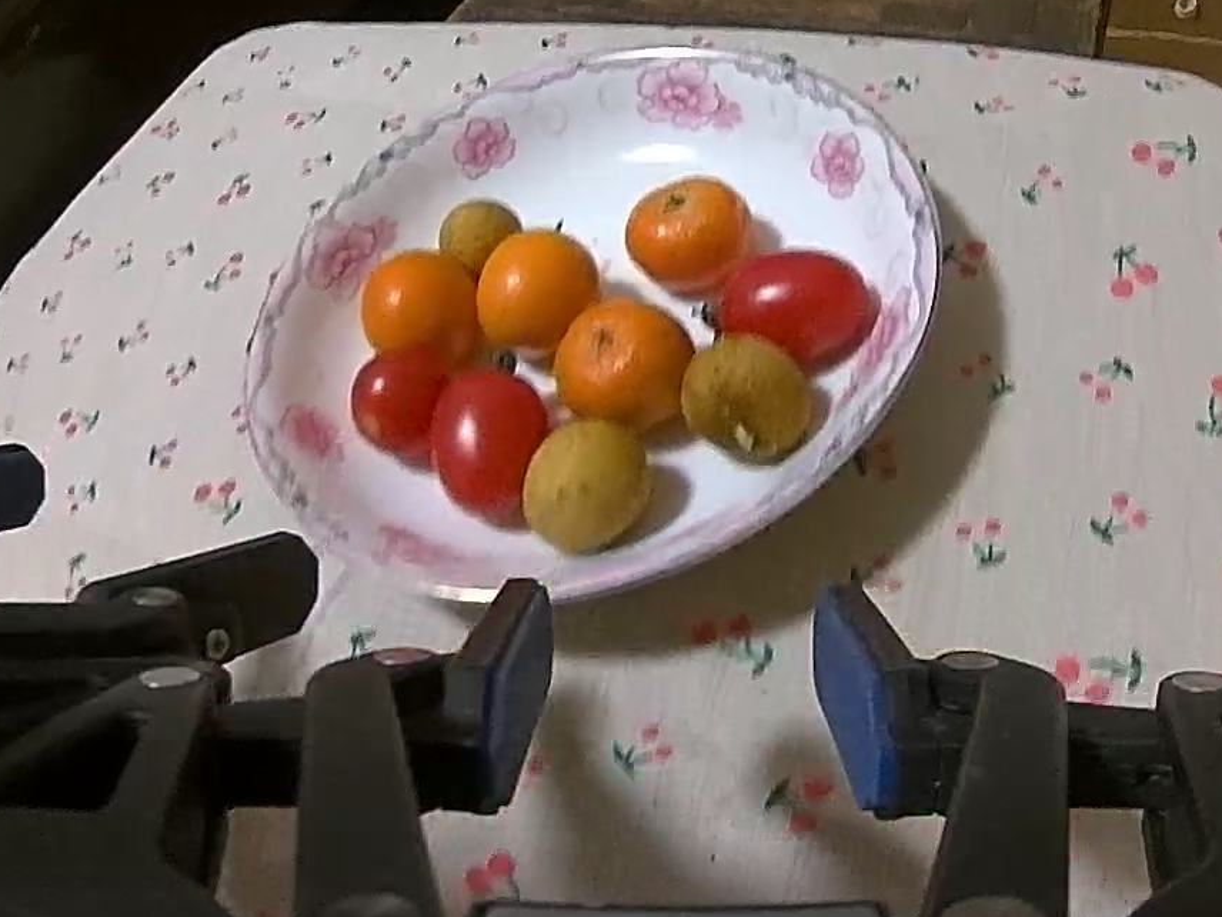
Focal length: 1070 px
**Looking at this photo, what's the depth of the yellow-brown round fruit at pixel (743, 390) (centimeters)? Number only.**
24.0

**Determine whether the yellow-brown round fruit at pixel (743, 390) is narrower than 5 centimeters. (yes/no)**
yes

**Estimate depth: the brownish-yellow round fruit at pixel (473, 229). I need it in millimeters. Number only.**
301

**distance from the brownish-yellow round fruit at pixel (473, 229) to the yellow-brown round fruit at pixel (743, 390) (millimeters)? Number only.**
105

